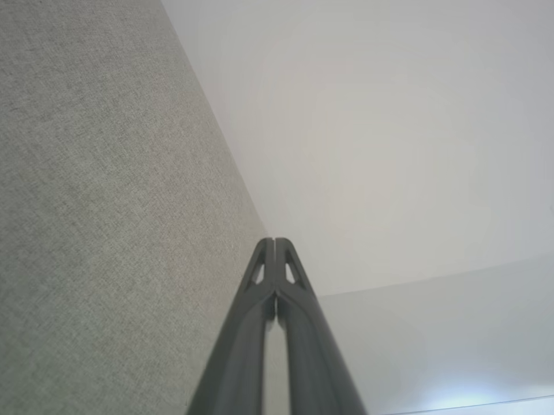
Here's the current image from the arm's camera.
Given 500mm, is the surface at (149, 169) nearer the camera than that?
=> yes
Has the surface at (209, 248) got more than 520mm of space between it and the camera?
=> no
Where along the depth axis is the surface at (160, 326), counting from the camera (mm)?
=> 202mm
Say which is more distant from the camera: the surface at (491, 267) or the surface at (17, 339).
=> the surface at (491, 267)
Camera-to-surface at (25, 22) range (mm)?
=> 151mm
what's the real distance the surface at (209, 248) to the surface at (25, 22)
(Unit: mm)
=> 208mm
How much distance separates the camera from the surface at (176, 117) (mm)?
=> 282mm
